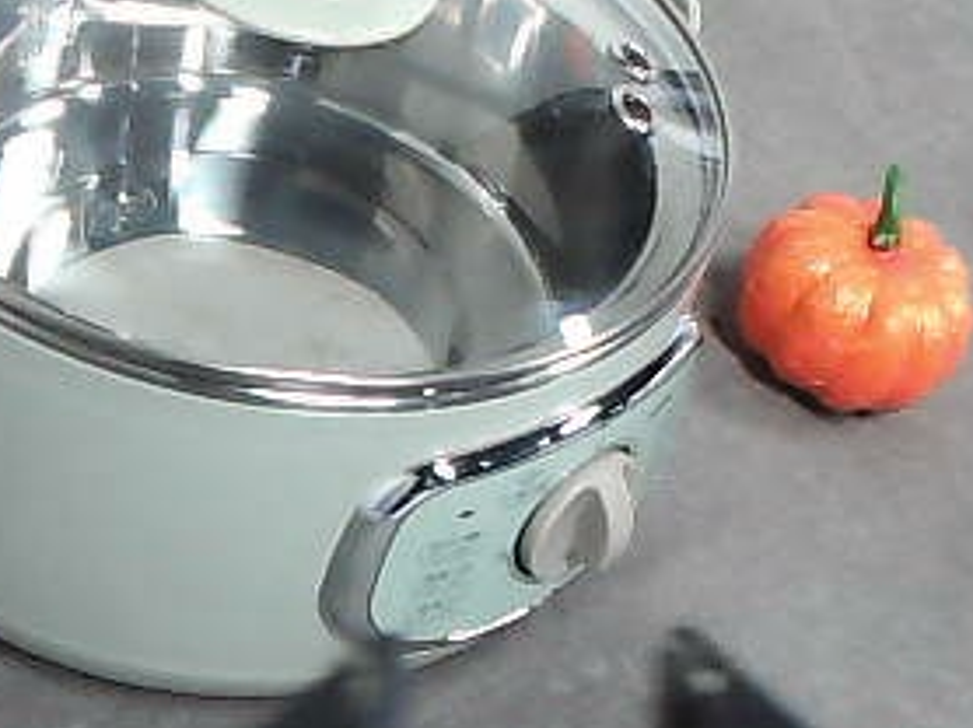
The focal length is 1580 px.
Euclidean distance the knob at pixel (582, 526) to the pot at pixel (239, 183): 202 mm.
the knob at pixel (582, 526) - width: 35 mm.
grip width for the orange pumpkin: 79 mm.
